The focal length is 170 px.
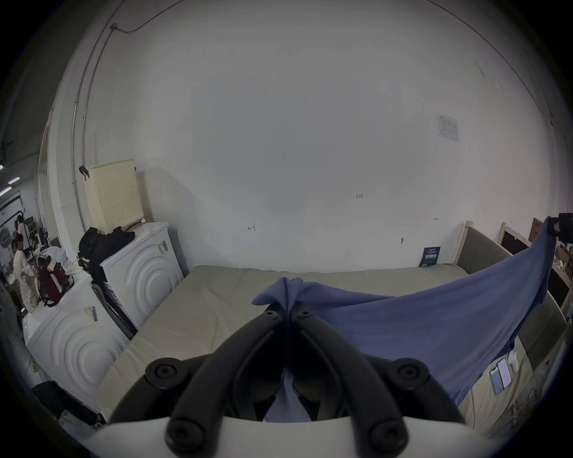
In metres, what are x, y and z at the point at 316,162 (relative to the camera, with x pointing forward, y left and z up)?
(0.855, -0.162, 0.364)

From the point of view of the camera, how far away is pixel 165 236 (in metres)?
0.966

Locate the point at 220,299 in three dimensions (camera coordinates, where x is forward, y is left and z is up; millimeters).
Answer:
(795, 344, -362)

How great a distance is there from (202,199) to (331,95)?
0.988m

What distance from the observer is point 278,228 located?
101.8cm

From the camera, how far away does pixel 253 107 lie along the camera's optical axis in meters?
0.774

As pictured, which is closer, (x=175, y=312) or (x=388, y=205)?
(x=175, y=312)

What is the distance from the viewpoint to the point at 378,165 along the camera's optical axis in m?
0.813

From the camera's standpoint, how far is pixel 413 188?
82.4cm

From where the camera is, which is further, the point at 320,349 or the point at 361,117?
the point at 361,117

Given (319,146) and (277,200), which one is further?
(277,200)

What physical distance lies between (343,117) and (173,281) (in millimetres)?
1494

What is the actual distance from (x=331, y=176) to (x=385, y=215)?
1.342ft

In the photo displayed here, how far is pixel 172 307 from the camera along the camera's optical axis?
2.302 feet

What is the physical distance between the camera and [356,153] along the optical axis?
2.652ft

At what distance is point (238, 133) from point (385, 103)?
33.84 inches

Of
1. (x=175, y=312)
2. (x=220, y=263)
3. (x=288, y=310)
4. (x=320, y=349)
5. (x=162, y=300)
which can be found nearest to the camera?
(x=320, y=349)

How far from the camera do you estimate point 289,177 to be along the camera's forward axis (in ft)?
2.963

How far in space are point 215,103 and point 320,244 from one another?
1.083m

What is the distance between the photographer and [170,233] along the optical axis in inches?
44.91

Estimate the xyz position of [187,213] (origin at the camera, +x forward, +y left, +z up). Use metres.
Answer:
(1.057, 0.690, 0.117)

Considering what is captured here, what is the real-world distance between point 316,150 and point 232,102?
1.876 ft

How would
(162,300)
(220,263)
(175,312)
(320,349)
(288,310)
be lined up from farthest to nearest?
(220,263)
(162,300)
(175,312)
(288,310)
(320,349)
